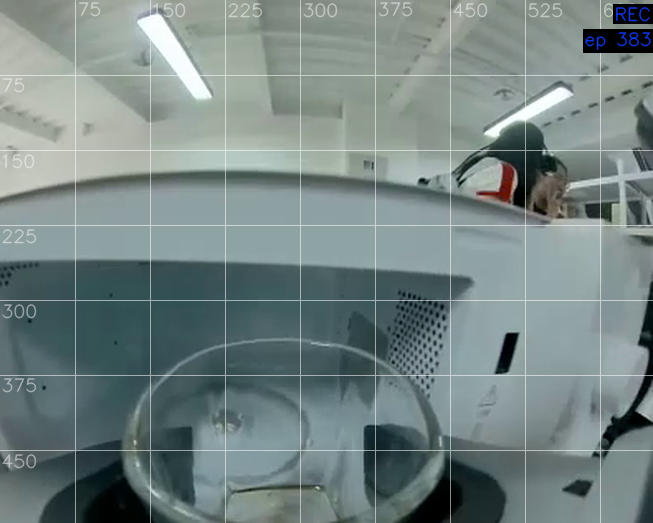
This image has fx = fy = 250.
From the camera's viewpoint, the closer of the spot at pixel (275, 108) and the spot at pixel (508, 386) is the spot at pixel (508, 386).
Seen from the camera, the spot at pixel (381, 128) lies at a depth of 3.15 metres.
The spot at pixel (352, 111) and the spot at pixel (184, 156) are 2.23 metres apart.
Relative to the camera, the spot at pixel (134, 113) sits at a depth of 2.48 metres.
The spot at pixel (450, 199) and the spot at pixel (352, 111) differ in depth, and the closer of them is the spot at pixel (450, 199).
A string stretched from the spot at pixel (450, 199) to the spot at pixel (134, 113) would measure 3.93 metres.
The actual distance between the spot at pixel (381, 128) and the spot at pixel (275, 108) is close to 1.38 metres.
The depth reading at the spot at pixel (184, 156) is 2.88 metres.
